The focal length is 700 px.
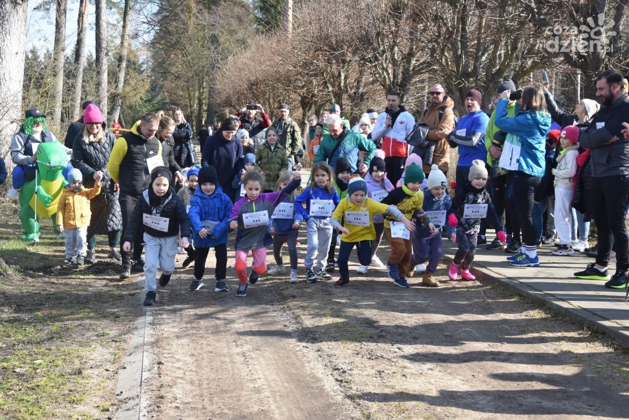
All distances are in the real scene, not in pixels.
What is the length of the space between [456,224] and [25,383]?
514 centimetres

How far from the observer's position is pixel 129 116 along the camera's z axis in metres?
51.8

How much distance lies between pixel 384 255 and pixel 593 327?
453cm

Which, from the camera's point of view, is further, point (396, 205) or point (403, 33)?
point (403, 33)

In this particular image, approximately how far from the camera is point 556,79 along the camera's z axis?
2916 centimetres

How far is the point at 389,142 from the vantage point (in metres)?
11.2

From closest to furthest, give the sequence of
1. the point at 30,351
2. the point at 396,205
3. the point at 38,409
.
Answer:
the point at 38,409
the point at 30,351
the point at 396,205

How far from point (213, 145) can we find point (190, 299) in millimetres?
3451

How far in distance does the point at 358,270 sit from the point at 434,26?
11.1 metres

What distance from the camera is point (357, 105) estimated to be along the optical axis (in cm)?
3173

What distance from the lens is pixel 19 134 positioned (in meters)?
11.5

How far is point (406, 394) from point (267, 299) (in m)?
3.37

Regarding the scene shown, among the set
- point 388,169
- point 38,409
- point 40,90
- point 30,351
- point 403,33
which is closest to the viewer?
point 38,409

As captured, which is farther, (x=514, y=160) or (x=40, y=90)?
(x=40, y=90)

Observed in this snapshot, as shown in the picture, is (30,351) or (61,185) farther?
(61,185)

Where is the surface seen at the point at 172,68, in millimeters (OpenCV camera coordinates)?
(-10241, -10148, 50562)

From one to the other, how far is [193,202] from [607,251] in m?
4.86

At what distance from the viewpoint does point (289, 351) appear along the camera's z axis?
6.16m

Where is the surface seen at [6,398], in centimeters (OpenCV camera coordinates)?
(-224, 137, 512)

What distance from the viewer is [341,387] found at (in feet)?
17.2

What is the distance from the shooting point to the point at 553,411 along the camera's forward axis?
4.74 meters

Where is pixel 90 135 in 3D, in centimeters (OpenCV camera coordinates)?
(-310, -103, 972)

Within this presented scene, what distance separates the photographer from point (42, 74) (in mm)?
19141
